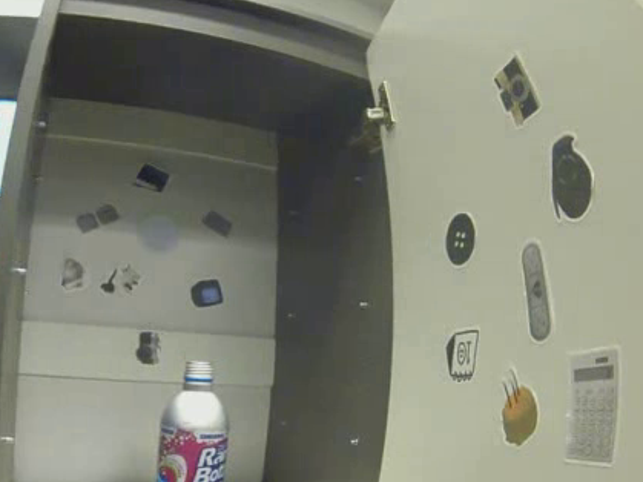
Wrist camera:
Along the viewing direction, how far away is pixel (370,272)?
524 mm.
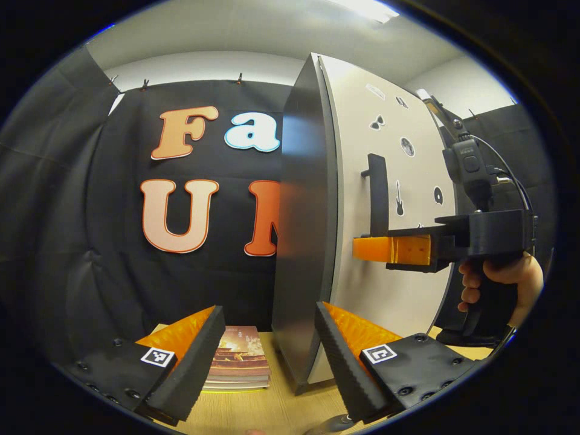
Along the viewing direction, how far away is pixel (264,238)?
652 mm.
